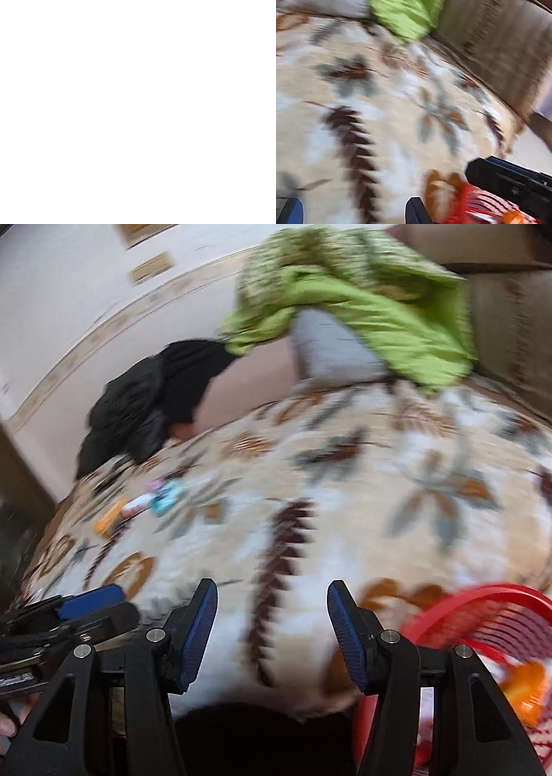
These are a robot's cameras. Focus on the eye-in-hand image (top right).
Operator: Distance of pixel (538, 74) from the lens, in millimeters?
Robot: 630 mm
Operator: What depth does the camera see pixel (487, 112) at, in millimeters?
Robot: 573 mm
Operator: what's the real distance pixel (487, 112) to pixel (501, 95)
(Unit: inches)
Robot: 6.3 in
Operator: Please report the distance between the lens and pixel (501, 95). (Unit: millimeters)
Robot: 698 mm
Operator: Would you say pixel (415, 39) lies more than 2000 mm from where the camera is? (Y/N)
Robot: N
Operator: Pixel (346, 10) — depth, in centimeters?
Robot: 64.7 cm
